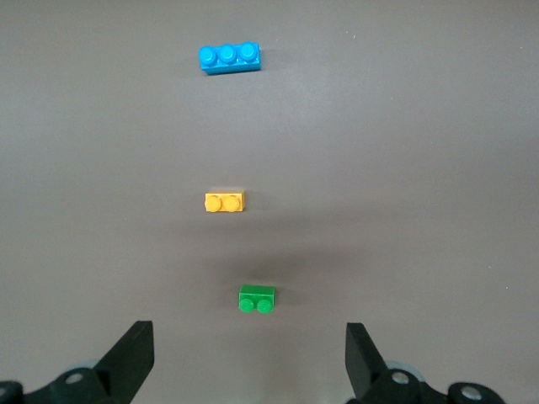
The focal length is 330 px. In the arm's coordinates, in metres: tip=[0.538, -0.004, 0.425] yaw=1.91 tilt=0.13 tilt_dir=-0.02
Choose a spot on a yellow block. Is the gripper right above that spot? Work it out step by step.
Yellow block: at (217, 201)
Where the gripper would land: (277, 189)
Gap right in the picture ≈ -0.099 m
Gap up in the picture ≈ -0.012 m
Picture right, in the arm's axes = (cos(yaw), sin(yaw)) = (cos(1.91), sin(1.91)) = (-0.333, 0.943)
Picture up, in the arm's axes = (-sin(yaw), cos(yaw)) = (-0.943, -0.333)
Move = gap right * picture right + gap up * picture up = -0.099 * (-0.333, 0.943) + (-0.012) * (-0.943, -0.333) = (0.044, -0.089) m
Target = tip + move = (0.538, -0.004) + (0.044, -0.089) = (0.582, -0.093) m
Distance to move = sqrt(0.044^2 + (-0.089)^2) = 0.099 m
Lined up (within 0.02 m)? 0.099 >= 0.02, so no
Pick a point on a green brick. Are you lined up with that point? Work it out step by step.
Green brick: at (255, 296)
Where the gripper would land: (277, 189)
Gap right in the picture ≈ -0.042 m
Gap up in the picture ≈ -0.187 m
Picture right, in the arm's axes = (cos(yaw), sin(yaw)) = (cos(1.91), sin(1.91)) = (-0.333, 0.943)
Picture up, in the arm's axes = (-sin(yaw), cos(yaw)) = (-0.943, -0.333)
Move = gap right * picture right + gap up * picture up = -0.042 * (-0.333, 0.943) + (-0.187) * (-0.943, -0.333) = (0.190, 0.023) m
Target = tip + move = (0.538, -0.004) + (0.190, 0.023) = (0.728, 0.019) m
Distance to move = sqrt(0.190^2 + 0.023^2) = 0.191 m
Lined up (within 0.02 m)? 0.191 >= 0.02, so no
